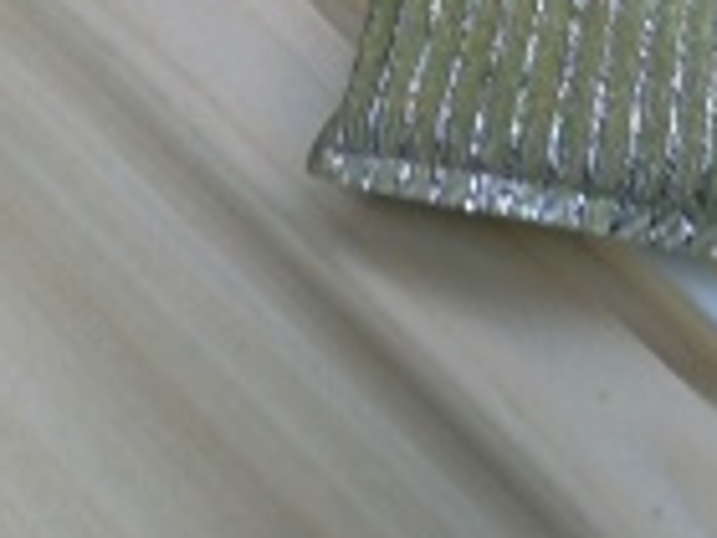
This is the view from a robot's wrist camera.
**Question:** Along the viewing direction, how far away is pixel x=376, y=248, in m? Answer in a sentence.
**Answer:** The z-distance from the camera to pixel x=376, y=248 is 0.216 m.

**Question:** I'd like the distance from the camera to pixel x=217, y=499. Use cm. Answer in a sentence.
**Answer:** In this image, the depth of pixel x=217, y=499 is roughly 20.3 cm.

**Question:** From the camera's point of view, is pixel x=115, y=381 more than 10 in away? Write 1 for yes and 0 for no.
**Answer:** 0

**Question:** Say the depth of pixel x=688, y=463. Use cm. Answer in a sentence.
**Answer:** From the viewpoint of this photo, pixel x=688, y=463 is 20.9 cm away.

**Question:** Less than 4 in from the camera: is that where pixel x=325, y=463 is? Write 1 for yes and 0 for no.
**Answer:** 0

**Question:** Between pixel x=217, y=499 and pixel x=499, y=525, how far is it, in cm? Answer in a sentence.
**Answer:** Measured in 3D, the distance from pixel x=499, y=525 to pixel x=217, y=499 is 5.0 cm.

